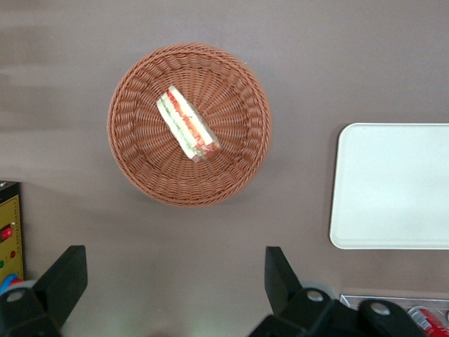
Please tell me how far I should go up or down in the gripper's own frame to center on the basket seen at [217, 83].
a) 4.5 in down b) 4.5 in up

b

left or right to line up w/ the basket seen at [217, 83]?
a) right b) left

a

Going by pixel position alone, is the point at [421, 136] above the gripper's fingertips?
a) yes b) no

a

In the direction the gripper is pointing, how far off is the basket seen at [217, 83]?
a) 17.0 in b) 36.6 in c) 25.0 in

a

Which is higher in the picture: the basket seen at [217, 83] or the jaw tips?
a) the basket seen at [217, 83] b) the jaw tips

a

